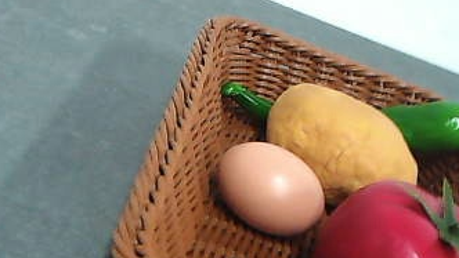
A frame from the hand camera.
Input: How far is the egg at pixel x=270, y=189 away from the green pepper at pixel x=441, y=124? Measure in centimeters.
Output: 14.7 cm.
